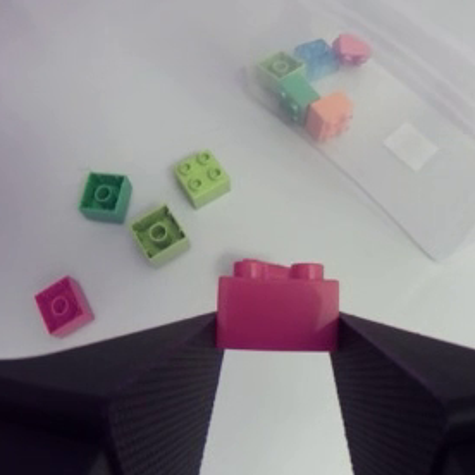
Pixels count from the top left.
**Using a depth slice that isolates whichever of the lime-green brick located at 200,174 and the pink brick located at 276,298 is nearer, would the slice contain the pink brick located at 276,298?**
yes

**Towing the blue brick located at 315,50 and the pink brick located at 276,298 away from the lens together, is the blue brick located at 315,50 the trailing one?**
no

**For someone standing across from the camera and looking straight back at it, is the pink brick located at 276,298 to the left or right of the lime-green brick located at 200,174?**
left

**Starting at the lime-green brick located at 200,174 and applying the offset to the blue brick located at 315,50 twice, on which side of the blue brick located at 315,50 do you land, right or left?**
right

**If a scanner read this picture from top to bottom, which of the blue brick located at 315,50 or the pink brick located at 276,298 would get scanned last?**
the pink brick

